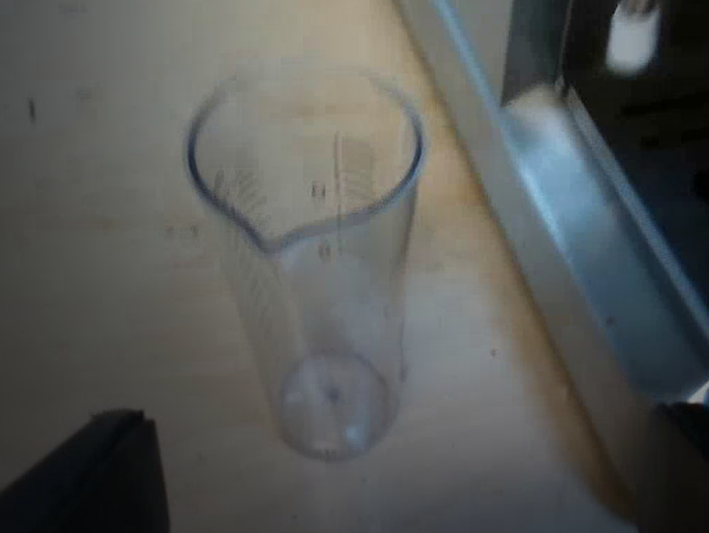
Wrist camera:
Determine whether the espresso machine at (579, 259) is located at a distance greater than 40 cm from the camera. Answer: no
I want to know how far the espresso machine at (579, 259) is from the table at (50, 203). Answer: 20.2 cm
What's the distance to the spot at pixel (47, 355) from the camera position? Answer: 28.7 cm
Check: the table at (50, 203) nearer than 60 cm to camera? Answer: yes
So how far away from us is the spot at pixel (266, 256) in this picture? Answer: 17.4 cm
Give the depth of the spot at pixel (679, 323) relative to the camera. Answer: 22.0 cm
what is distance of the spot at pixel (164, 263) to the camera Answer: 30.9 cm
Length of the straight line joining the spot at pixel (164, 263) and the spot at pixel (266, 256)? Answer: 14.4 cm
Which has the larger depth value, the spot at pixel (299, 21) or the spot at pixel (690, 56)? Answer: the spot at pixel (299, 21)
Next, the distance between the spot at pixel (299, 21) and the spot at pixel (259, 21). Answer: 1.9 cm
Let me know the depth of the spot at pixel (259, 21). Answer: 39.5 cm
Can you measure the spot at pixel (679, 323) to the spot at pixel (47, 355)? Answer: 20.0 cm
